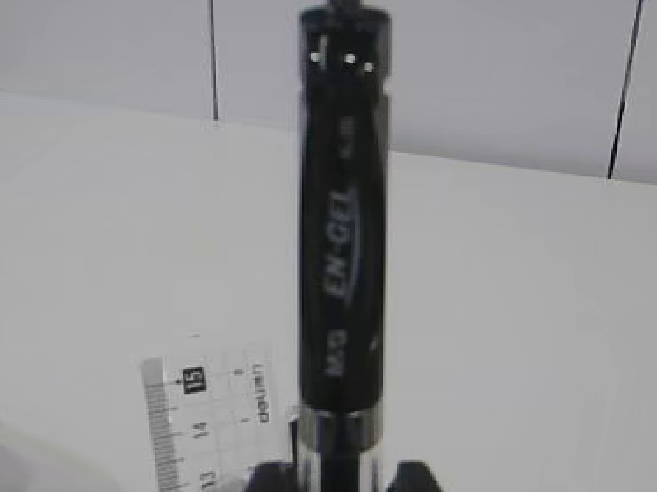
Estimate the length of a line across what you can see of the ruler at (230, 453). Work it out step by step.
Actual size ≈ 2.7 cm
Edge pixels: (155, 464), (284, 446)
Apparent size = sqrt((284 - 155)^2 + (464 - 446)^2) = 130 px
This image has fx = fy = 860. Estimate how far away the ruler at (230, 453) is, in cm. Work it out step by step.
Depth = focal length * actual size / apparent size = 860 * 2.7 / 130 = 17.9 cm
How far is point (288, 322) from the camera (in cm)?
49.8
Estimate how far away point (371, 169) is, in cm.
10.0
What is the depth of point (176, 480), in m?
0.17
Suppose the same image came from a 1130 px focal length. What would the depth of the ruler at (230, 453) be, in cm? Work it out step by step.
Depth = focal length * actual size / apparent size = 1130 * 2.7 / 130 = 23.5 cm
